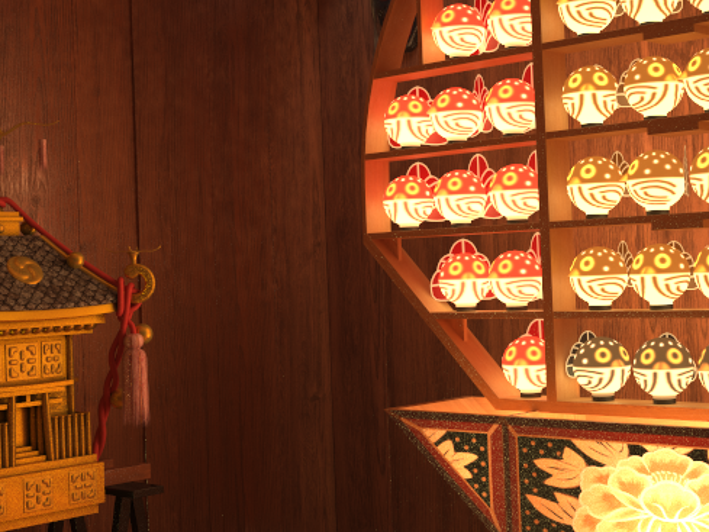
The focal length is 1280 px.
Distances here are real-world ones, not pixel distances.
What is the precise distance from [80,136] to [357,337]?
122 cm

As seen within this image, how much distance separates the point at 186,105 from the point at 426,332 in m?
1.08

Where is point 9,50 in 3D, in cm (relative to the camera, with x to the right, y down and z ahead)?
(-98, -61, 366)

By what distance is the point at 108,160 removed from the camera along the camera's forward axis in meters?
3.89

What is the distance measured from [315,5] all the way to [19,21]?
3.97 feet

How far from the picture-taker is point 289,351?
14.5 feet

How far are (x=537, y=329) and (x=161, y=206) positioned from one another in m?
1.33

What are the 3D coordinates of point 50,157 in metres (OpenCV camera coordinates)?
(-0.88, -0.32, 3.75)

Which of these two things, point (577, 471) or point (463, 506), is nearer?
point (577, 471)

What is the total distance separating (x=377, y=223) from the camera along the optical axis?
3.59 metres

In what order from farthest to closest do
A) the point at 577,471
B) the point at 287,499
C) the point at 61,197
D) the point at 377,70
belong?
the point at 287,499, the point at 61,197, the point at 377,70, the point at 577,471

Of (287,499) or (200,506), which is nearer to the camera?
(200,506)

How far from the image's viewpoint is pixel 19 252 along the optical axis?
3171mm

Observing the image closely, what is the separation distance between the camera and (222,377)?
4.19m

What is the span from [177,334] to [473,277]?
115cm

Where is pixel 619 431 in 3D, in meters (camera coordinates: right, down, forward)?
(0.59, 0.37, 2.86)

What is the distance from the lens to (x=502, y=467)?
3088 millimetres

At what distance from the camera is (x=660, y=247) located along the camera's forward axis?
2.95m

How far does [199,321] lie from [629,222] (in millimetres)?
1646

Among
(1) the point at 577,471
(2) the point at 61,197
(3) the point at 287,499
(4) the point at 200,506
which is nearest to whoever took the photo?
(1) the point at 577,471

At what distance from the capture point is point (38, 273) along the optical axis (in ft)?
10.3

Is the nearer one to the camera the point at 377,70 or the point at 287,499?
the point at 377,70

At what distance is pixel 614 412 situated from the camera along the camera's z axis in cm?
301
